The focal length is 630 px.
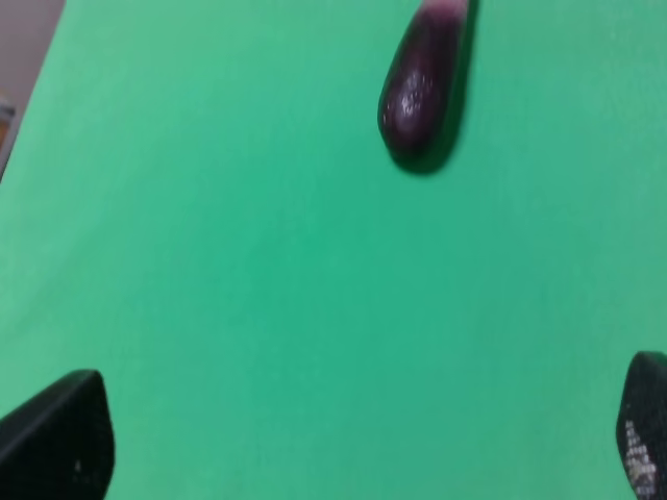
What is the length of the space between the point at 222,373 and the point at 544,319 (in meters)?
0.187

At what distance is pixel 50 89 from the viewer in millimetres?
443

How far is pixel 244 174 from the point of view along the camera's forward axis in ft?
1.347

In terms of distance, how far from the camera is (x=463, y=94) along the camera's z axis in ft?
1.393

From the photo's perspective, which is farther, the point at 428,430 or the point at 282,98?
the point at 282,98

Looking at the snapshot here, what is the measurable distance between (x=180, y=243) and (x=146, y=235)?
23 mm

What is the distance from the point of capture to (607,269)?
1.227 feet

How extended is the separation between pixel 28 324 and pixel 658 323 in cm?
36.4

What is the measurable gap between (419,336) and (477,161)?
121 mm

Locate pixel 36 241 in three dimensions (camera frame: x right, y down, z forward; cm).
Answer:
(-18.4, -0.3, 40.0)

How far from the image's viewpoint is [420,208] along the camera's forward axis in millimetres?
395

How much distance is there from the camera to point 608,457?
337mm

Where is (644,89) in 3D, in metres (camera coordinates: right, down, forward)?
(0.205, -0.103, 0.419)

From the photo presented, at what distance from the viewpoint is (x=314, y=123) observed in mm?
422

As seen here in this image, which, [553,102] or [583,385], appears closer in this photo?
[583,385]

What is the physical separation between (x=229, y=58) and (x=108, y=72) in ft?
0.278

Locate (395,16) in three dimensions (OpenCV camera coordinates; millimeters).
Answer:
(45, -163, 452)

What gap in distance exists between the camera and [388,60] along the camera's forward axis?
0.438m

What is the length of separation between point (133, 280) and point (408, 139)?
18.8cm

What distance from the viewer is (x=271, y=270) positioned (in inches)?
15.17
